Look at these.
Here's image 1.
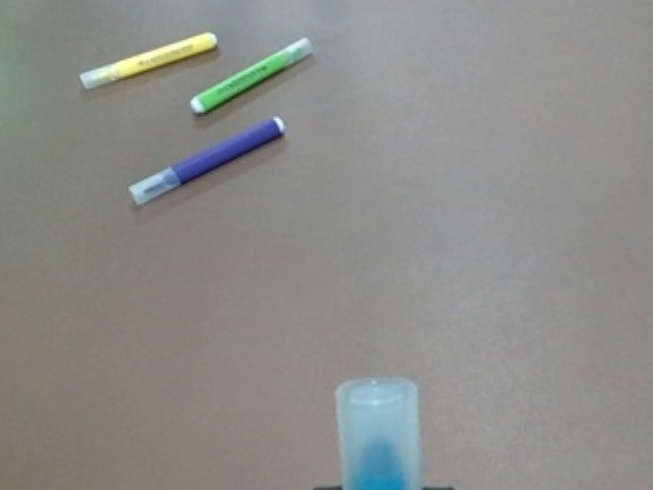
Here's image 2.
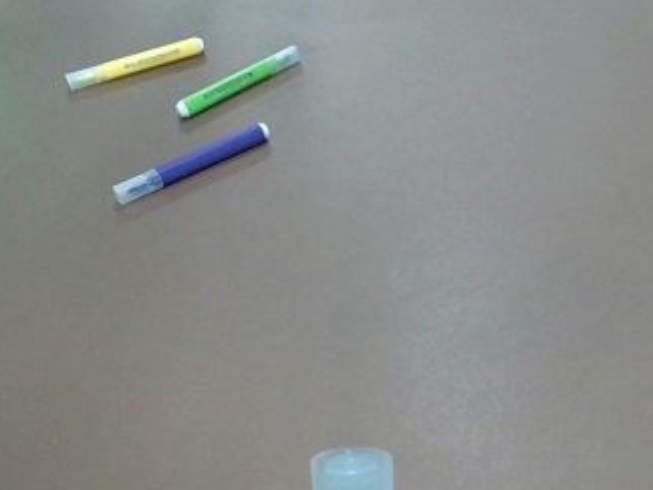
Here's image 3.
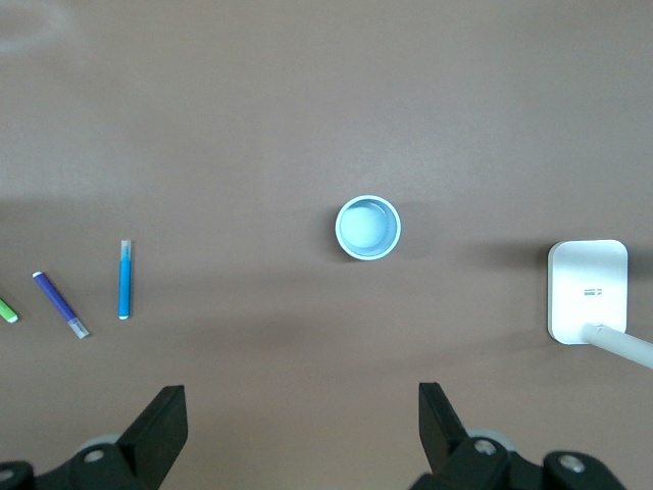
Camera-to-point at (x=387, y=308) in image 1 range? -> Relative to the camera, the point at (x=387, y=308) in image 1 sits at a depth of 485 mm.
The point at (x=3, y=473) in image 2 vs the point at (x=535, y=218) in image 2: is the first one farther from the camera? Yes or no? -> No
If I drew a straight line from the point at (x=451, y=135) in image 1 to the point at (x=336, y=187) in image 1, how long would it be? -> distance from the point at (x=451, y=135) in image 1 to the point at (x=336, y=187) in image 1 is roughly 104 mm
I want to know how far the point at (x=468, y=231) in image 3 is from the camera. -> The point at (x=468, y=231) in image 3 has a depth from the camera of 643 mm.
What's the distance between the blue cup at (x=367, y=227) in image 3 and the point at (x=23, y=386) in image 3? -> Measured in 3D, the distance from the blue cup at (x=367, y=227) in image 3 to the point at (x=23, y=386) in image 3 is 651 mm.
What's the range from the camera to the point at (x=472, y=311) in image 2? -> The camera sees the point at (x=472, y=311) in image 2 at a depth of 475 mm.
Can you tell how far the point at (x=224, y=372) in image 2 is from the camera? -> The distance between the camera and the point at (x=224, y=372) in image 2 comes out to 468 mm.
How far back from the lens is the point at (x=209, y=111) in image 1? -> The distance from the camera to the point at (x=209, y=111) in image 1 is 700 mm.
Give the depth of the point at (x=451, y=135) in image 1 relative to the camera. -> From where the picture was taken, the point at (x=451, y=135) in image 1 is about 610 mm away.
